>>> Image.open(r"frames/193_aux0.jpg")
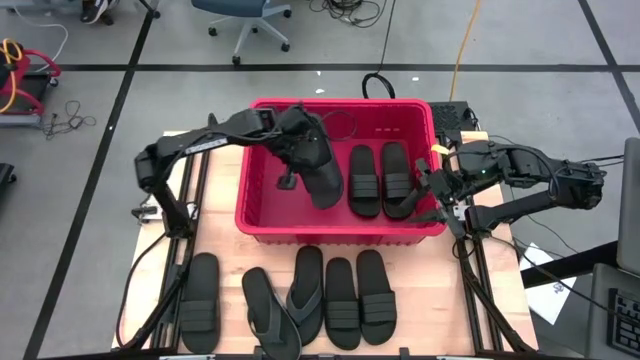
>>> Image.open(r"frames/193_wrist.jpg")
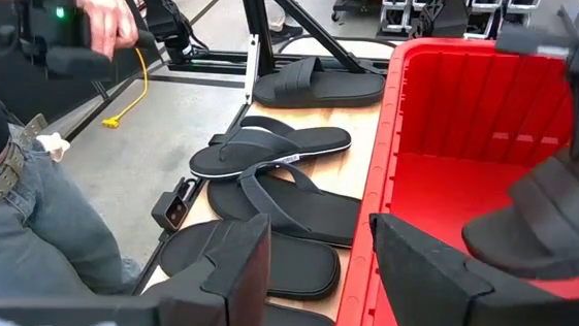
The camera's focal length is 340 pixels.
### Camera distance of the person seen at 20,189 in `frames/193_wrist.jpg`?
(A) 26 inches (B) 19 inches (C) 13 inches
A

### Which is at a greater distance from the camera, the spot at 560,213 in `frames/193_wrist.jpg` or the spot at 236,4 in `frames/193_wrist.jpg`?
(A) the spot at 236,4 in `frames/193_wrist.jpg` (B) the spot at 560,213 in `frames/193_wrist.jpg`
A

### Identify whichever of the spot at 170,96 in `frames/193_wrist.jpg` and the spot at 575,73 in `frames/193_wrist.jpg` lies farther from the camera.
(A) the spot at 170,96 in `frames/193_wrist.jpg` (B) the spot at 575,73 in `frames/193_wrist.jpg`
A

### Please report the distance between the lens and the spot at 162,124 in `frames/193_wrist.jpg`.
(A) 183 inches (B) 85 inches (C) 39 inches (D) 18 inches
B

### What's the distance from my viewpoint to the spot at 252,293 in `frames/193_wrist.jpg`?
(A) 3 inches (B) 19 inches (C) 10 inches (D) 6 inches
A

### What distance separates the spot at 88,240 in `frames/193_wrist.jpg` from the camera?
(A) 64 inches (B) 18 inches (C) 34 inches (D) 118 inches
C

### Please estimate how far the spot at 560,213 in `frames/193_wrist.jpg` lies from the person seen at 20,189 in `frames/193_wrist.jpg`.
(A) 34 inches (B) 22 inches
A

